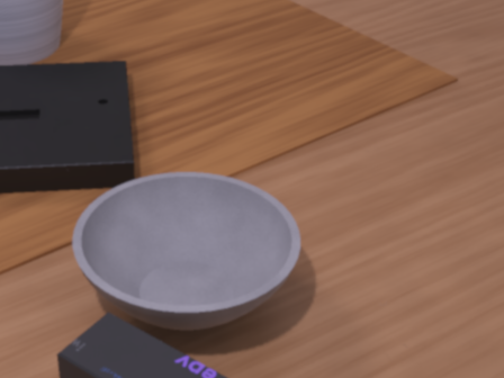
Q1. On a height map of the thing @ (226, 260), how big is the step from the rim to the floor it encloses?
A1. 3 cm.

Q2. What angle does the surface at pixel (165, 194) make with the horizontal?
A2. 62 degrees.

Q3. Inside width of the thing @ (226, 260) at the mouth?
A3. 9 cm.

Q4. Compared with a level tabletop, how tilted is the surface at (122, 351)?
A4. 0 degrees.

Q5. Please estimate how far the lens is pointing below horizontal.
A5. 34 degrees.

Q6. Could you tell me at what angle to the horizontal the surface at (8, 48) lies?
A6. 82 degrees.

